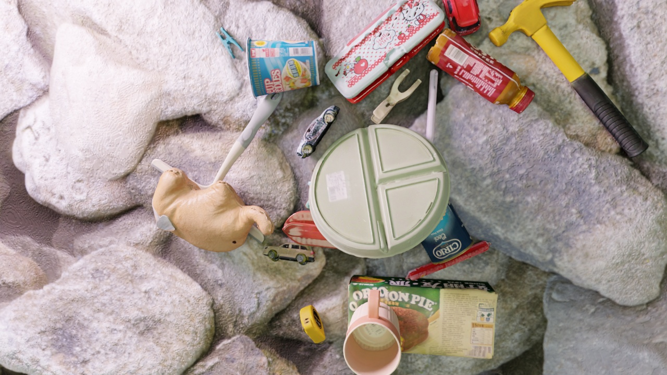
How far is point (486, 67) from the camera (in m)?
0.728
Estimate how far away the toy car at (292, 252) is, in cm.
82.9
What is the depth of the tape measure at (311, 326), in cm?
82.8
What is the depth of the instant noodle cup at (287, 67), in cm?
77.8
